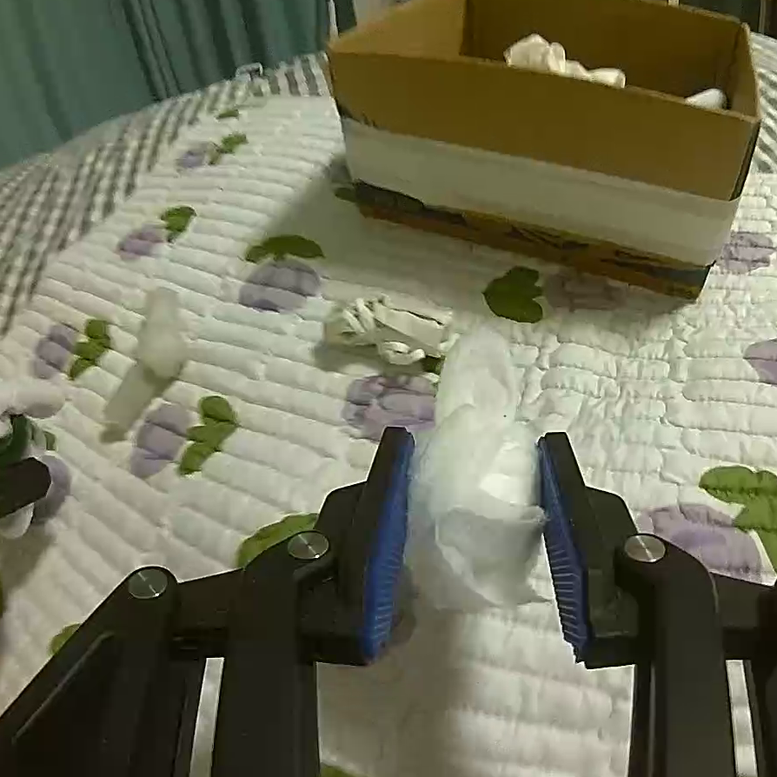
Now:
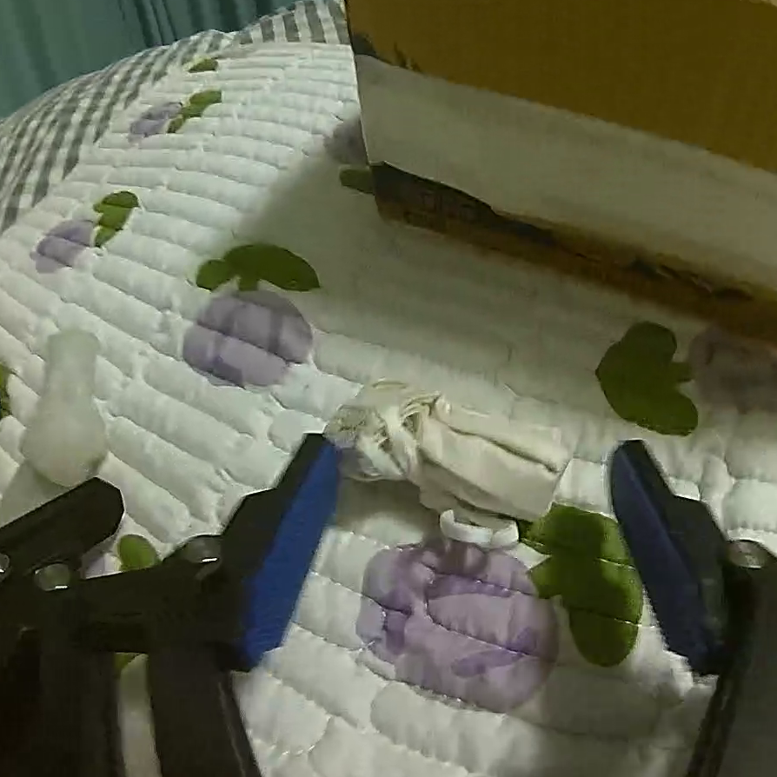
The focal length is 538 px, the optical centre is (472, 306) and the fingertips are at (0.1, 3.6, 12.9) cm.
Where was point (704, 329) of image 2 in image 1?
[560, 270]
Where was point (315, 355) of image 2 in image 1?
[321, 292]
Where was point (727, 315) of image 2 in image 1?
[576, 261]
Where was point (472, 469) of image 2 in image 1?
[402, 325]
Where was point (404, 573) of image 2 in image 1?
[366, 388]
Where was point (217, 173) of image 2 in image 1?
[250, 192]
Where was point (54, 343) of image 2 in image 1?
[150, 298]
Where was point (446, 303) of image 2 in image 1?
[399, 261]
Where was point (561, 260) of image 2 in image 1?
[468, 233]
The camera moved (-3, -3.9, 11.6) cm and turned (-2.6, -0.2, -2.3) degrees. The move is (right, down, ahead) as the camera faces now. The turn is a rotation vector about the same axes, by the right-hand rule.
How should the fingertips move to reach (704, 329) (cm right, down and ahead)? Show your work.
In image 1: (560, 270)
Lens distortion: too large to triangulate
Estimated depth ~ 16.9 cm
Right of the camera ~ 7.8 cm
Down from the camera ~ 0.8 cm
From the fingertips = (right, down, depth) - fingertips = (7.8, 0.8, 16.9) - (0.1, 3.6, 12.9) = (7.7, -2.8, 4.0) cm
Between the fingers? no
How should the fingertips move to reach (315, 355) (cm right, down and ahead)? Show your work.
In image 1: (321, 292)
Lens distortion: small
Without the rotation = (321, 292) rotated by (2.6, 0.2, 2.3) degrees = (324, 262)
Disparity in y = 262 - 355 = -93 px
Pixels from centre = 262 - 306 = -44 px
Depth = (focal length * move down - pixels from centre * move ahead) / disparity = (538 * (-3.9) - (-44) * 11.6) / (-93) = (-2098.2 - (-510.4)) / (-93) = -1587.8 / (-93) = 17.1 cm
Right of the camera ~ -5.2 cm
Down from the camera ~ 1.6 cm
From the fingertips = (right, down, depth) - fingertips = (-5.2, 1.6, 17.1) - (0.1, 3.6, 12.9) = (-5.3, -2.0, 4.2) cm
Between the fingers? no
